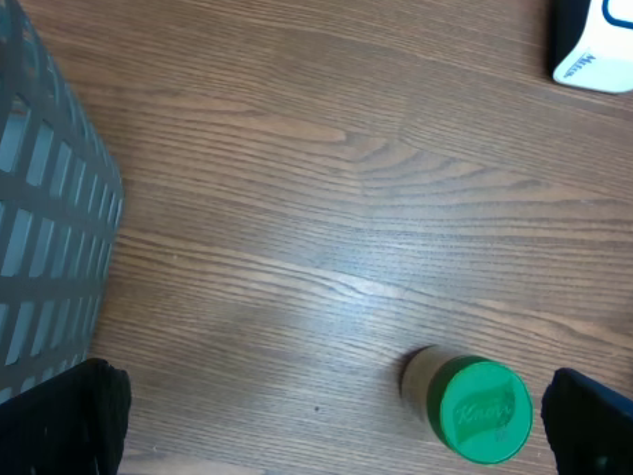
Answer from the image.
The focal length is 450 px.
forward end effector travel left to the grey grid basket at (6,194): 3 inches
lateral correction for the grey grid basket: 4 inches left
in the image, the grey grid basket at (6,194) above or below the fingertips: Above
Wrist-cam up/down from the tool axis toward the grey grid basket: Up
